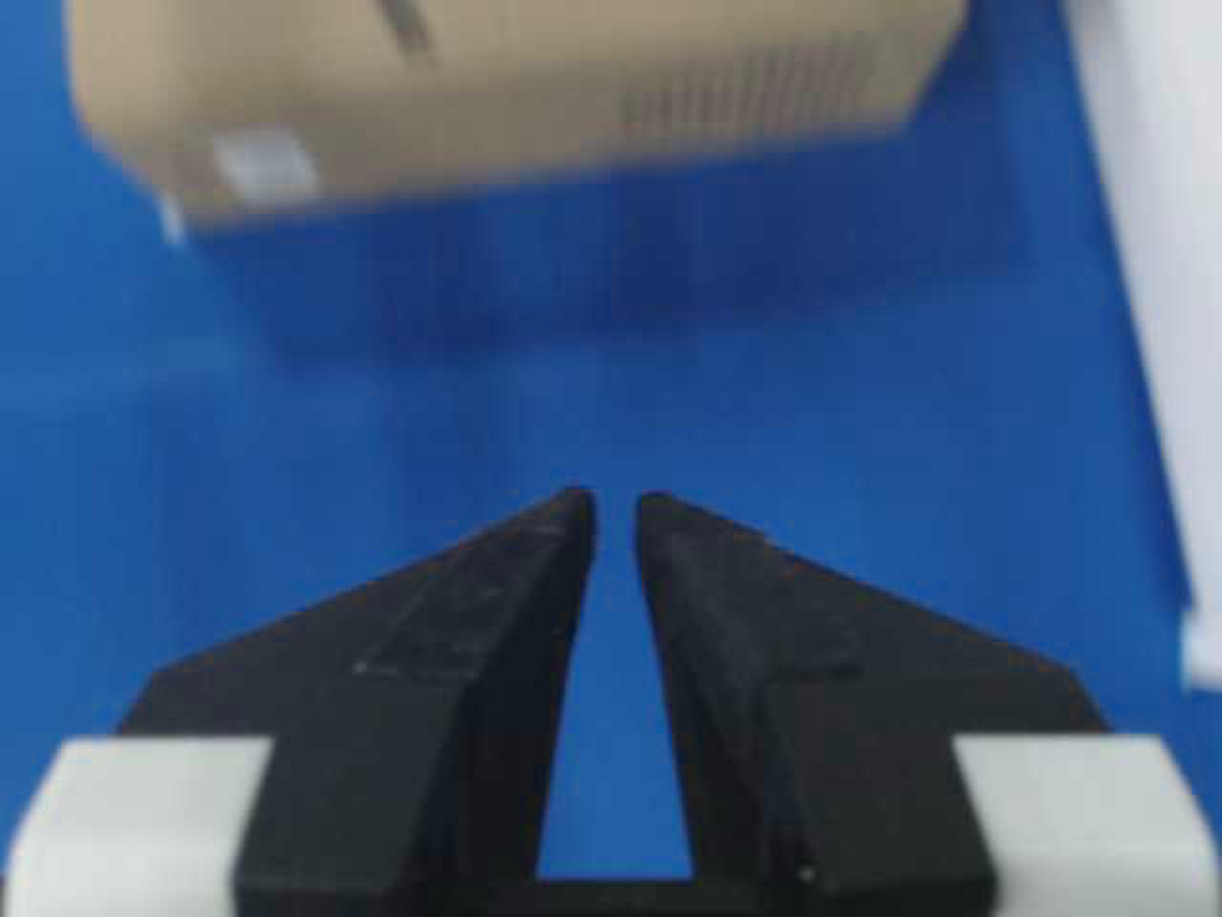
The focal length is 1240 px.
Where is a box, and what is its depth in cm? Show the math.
Position in the image: (514, 79)
Edge pixels: (79, 112), (905, 112)
Size in the image = 905 - 79 = 826 px
Actual size ≈ 20.9 cm
Distance from the camera = focal length · actual size / size in the image = 1240 · 20.9 / 826 = 31.4 cm
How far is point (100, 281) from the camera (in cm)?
34.4
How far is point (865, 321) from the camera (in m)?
0.339
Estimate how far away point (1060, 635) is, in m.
0.328
